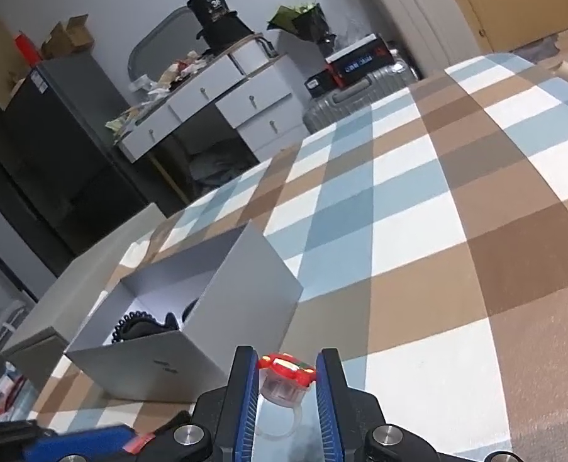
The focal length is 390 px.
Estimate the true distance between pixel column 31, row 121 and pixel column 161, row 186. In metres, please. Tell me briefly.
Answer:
Around 0.94 m, point to point.
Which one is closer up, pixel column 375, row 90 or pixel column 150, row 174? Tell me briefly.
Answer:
Pixel column 375, row 90 is nearer the lens.
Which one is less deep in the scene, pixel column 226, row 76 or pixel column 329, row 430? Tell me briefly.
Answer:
The nearer one is pixel column 329, row 430.
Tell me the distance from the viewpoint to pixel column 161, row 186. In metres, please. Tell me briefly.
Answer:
About 2.19 m.
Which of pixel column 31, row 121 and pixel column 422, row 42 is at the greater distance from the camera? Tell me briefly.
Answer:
Pixel column 31, row 121, I'd say.
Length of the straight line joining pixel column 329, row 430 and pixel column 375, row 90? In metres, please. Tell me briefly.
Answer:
The distance is about 1.41 m.
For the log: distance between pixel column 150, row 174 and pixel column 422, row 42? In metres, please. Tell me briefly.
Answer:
Roughly 1.60 m in a straight line.
